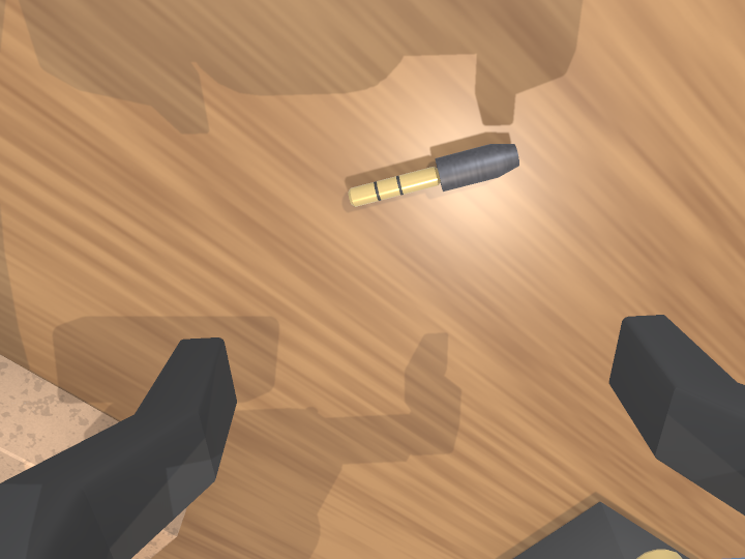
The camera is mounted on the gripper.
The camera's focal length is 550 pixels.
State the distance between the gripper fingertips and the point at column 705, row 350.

163 mm

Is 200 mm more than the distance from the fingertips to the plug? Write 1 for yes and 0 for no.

1

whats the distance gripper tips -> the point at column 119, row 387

169 mm

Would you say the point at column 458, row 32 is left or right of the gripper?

right

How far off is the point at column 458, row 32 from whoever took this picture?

162 mm

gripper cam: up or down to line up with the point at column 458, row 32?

up

